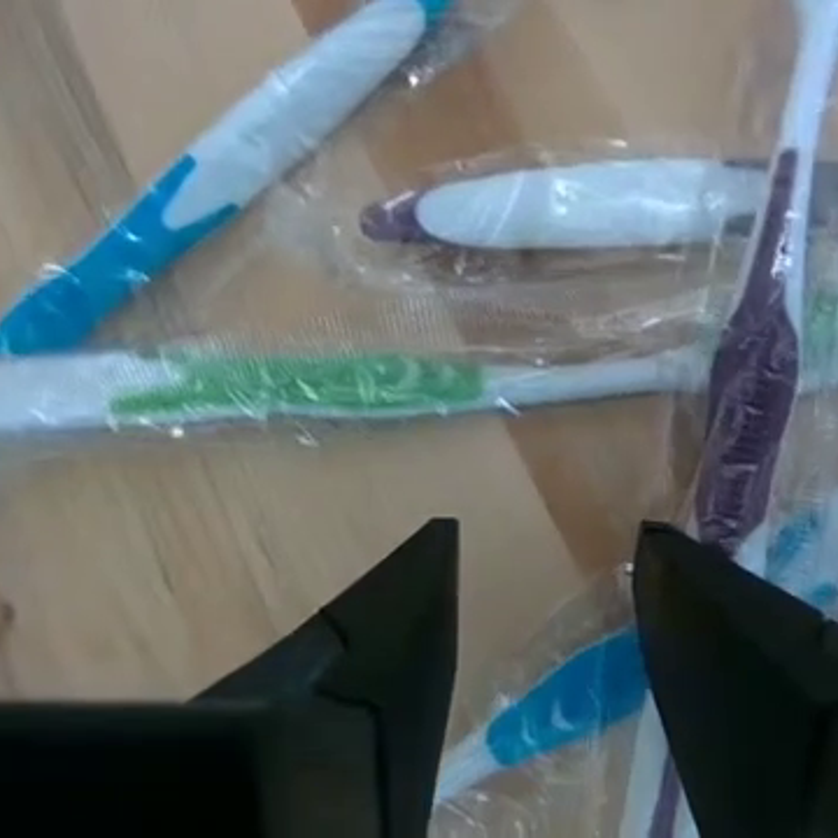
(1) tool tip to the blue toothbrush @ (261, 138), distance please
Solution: 9 cm
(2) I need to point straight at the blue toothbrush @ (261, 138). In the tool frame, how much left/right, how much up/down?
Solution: left: 5 cm / up: 6 cm
